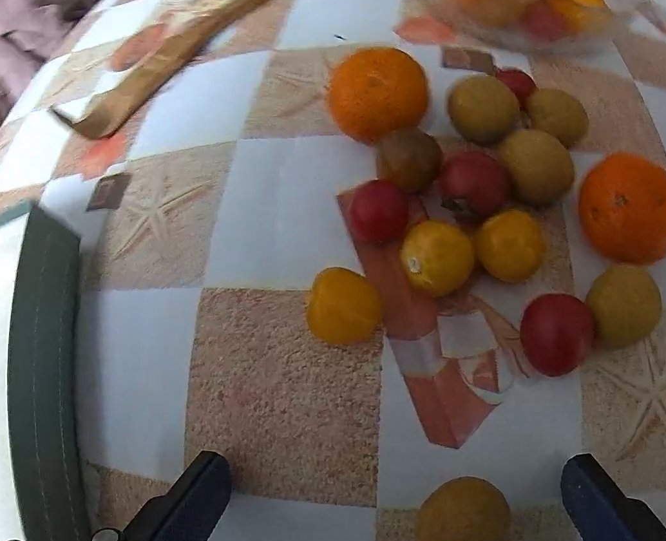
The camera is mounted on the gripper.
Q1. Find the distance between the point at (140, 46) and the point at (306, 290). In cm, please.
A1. 22.8 cm

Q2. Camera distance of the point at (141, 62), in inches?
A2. 8.2 in

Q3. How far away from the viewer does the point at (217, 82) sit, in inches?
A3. 7.1 in

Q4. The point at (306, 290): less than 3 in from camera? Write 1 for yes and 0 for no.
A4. 0

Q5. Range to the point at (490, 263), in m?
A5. 0.110 m

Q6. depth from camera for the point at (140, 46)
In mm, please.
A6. 219 mm

